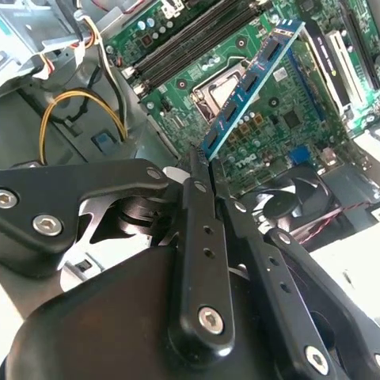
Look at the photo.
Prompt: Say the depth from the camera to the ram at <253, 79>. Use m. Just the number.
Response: 0.159

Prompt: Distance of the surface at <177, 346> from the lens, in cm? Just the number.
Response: 6.4

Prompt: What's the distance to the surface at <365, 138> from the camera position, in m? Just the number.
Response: 0.365

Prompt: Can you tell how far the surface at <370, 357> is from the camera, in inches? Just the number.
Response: 3.1

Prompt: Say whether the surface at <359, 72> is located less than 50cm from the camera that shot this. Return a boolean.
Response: True

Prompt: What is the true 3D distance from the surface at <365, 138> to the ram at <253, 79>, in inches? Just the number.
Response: 10.5

